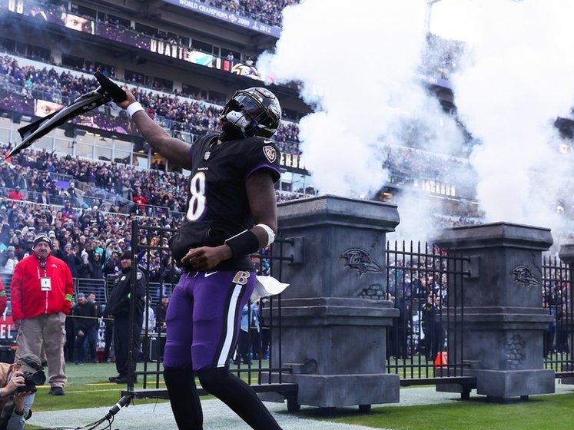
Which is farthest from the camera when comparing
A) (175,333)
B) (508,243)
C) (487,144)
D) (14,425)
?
(487,144)

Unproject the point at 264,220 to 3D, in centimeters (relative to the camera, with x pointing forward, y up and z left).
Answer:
(421, -3, 11)

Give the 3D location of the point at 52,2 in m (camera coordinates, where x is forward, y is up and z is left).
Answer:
(39.27, 9.54, 10.52)

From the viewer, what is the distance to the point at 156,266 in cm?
2030

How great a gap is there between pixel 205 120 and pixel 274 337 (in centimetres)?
3016

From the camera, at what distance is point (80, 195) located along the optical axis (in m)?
28.8

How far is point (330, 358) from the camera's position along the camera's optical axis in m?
7.69

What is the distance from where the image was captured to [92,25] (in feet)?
130

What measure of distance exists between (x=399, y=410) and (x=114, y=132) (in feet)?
105

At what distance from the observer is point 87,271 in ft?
62.4

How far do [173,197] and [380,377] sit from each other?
76.8 feet

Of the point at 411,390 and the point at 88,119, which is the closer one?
the point at 411,390

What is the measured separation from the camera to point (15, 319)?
10363 mm

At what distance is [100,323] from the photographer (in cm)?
1813

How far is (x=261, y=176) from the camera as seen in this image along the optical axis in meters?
4.20

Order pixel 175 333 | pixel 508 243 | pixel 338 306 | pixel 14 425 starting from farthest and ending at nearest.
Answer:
pixel 508 243 > pixel 338 306 > pixel 14 425 > pixel 175 333

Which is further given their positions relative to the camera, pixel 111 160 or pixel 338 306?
pixel 111 160

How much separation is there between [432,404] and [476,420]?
1477mm

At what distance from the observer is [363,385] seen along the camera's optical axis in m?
7.83

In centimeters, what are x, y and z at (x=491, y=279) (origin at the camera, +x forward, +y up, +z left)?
(962, -72, -229)

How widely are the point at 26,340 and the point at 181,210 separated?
20.3 m

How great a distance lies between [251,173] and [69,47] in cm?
3869

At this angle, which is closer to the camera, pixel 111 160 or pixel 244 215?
pixel 244 215
